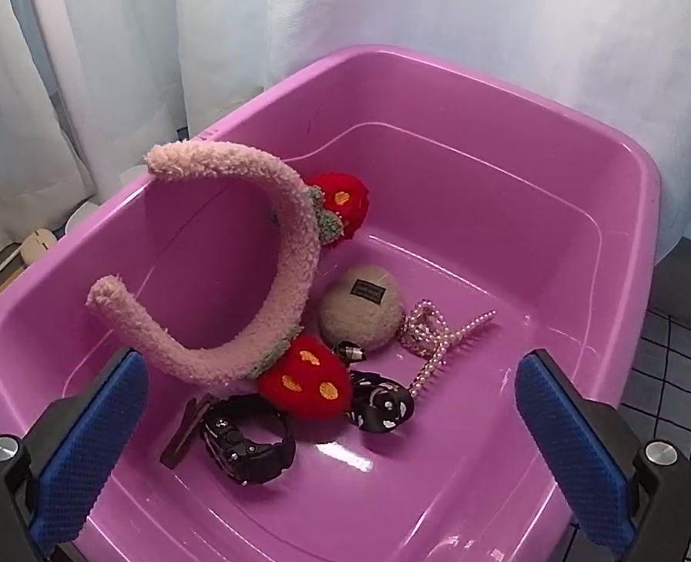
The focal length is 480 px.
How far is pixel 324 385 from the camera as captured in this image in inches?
11.84

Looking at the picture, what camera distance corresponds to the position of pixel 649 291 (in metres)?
0.188

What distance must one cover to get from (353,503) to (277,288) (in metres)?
0.156

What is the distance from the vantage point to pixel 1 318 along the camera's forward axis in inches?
6.77

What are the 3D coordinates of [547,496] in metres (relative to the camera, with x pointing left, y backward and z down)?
(-0.068, -0.139, 0.075)

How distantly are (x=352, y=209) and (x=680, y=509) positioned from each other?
288mm

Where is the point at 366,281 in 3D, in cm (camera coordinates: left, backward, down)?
(-1.6, -35.6, 0.0)

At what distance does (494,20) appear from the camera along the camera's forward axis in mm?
294

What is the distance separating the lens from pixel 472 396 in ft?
1.117

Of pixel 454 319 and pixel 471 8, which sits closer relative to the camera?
pixel 471 8

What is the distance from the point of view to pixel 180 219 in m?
0.253

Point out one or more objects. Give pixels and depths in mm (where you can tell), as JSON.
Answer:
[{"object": "small black polka-dot bow", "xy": [384, 403], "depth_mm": 304}, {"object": "beige round clip", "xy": [360, 307], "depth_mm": 343}, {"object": "fuzzy pink headband", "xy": [291, 260], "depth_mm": 312}, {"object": "pearl clip", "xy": [437, 334], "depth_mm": 343}, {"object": "black watch", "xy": [249, 438]}]

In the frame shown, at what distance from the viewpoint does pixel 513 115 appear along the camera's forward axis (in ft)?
0.951

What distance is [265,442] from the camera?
0.308 metres

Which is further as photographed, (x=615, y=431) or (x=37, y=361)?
(x=37, y=361)

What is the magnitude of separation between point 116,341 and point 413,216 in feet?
0.843

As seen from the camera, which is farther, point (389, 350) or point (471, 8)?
point (389, 350)

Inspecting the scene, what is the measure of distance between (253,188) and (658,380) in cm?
38.7
